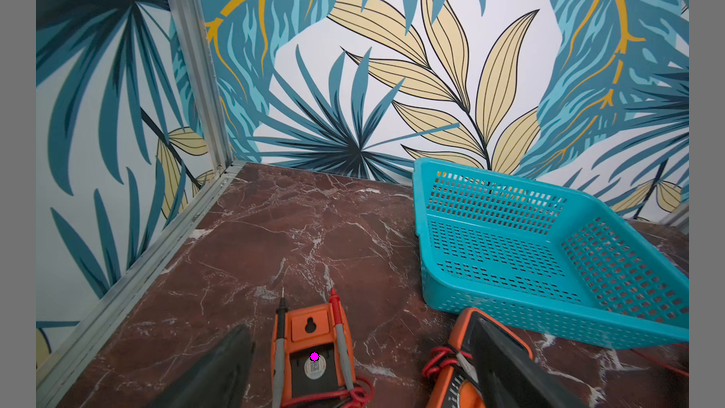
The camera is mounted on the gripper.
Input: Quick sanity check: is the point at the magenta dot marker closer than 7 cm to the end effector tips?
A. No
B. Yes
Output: A.
